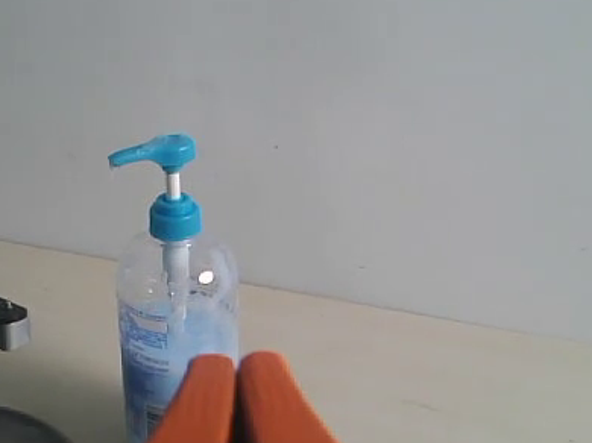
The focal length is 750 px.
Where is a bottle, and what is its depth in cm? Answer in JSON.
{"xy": [176, 276], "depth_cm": 50.9}
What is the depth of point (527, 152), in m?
0.662
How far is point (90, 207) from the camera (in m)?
0.861
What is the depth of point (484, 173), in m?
0.683
